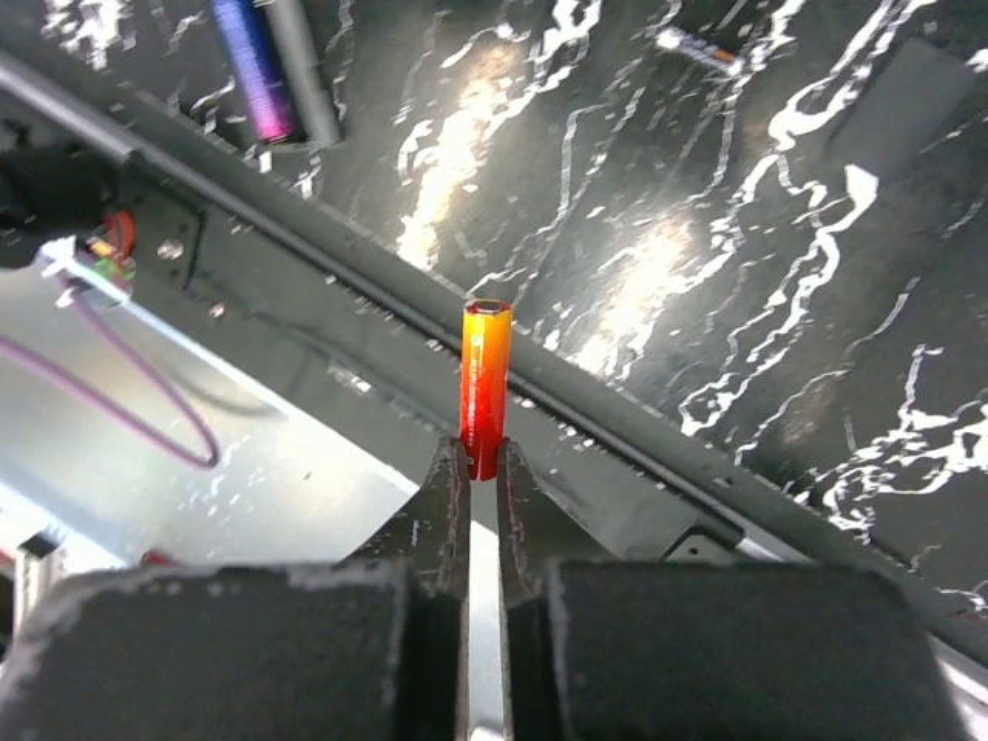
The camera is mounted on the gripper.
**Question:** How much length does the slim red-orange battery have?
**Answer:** 42 mm.

